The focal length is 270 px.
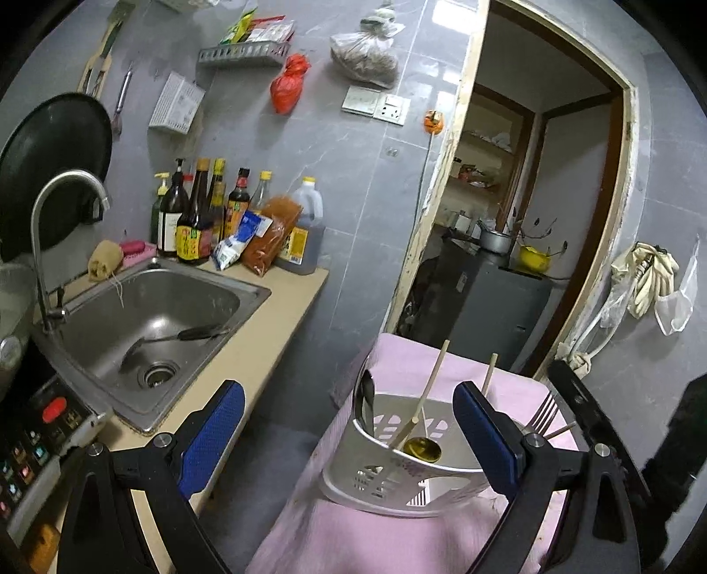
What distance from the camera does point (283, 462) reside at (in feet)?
3.106

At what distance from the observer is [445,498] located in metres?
0.204

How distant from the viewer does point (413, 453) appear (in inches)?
6.97

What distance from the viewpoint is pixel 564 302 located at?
2.810 feet

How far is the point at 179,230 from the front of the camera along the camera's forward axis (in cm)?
54.9

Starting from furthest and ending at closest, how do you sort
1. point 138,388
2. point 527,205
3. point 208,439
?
1. point 527,205
2. point 138,388
3. point 208,439

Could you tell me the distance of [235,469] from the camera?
0.850m

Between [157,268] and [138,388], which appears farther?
[157,268]

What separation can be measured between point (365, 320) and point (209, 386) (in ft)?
1.966

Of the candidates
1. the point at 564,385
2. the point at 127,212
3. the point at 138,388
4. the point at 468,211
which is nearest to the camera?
the point at 564,385

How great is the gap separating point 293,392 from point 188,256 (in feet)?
2.183

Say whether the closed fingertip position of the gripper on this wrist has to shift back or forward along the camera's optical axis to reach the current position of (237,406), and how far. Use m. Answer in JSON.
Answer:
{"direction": "back", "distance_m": 0.028}

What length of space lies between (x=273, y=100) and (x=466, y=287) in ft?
3.538

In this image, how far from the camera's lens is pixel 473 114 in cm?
156.7

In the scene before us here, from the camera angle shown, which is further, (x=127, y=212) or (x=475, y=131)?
(x=475, y=131)

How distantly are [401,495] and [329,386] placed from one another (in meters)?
0.809

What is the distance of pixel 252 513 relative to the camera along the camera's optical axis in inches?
27.91

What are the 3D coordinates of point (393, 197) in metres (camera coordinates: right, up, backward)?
(0.120, 0.302, -0.696)

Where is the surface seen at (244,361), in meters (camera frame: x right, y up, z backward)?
(-0.155, -0.080, -0.375)

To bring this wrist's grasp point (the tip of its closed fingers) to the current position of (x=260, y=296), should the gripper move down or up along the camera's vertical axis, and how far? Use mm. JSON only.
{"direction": "up", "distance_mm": 58}

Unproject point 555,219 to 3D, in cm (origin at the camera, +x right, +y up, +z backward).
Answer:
(120.4, 51.4, -119.3)

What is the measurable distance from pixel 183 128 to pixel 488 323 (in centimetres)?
144.5

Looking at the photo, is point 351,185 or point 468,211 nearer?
point 351,185

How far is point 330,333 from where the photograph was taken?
89.3 cm

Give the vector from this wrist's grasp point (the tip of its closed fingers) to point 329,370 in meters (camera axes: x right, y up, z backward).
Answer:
(-0.072, -0.191, -0.828)

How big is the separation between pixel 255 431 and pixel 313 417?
26.5cm

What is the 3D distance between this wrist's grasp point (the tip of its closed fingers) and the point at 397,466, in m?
0.109
